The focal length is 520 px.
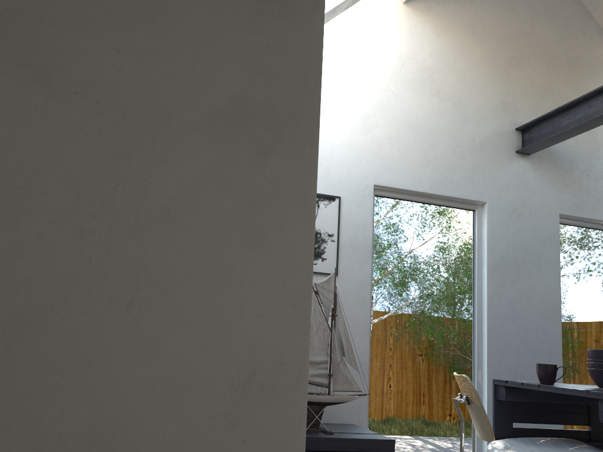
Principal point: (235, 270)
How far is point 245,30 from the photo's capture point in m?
1.74

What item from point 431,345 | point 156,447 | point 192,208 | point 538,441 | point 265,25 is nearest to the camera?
point 156,447

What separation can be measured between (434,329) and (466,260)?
0.63 metres

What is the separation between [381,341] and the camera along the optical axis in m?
3.80

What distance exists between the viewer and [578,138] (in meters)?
4.36

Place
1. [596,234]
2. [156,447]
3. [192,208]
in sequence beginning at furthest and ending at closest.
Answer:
1. [596,234]
2. [192,208]
3. [156,447]

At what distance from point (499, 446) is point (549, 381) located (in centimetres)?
45

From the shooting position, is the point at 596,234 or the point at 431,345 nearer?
the point at 431,345

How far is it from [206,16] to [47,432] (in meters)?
1.40

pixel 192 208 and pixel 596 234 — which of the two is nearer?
pixel 192 208

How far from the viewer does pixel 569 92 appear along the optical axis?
439 centimetres

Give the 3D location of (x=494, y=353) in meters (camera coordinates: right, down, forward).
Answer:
(1.95, 0.63, 3.91)

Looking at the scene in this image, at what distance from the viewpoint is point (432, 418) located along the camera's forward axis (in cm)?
383

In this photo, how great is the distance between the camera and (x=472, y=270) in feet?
13.3

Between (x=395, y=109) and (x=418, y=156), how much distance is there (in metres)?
0.40

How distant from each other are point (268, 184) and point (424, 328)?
2.66 metres

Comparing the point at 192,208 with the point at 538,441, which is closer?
the point at 192,208

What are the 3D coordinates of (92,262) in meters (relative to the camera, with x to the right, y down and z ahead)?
(-0.43, -0.02, 1.53)

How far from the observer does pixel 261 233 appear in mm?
1669

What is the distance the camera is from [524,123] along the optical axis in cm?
411

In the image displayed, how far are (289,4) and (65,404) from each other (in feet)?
4.96

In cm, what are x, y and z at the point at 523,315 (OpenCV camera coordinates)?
(222, 36, 402)

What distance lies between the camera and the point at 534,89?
14.1 ft
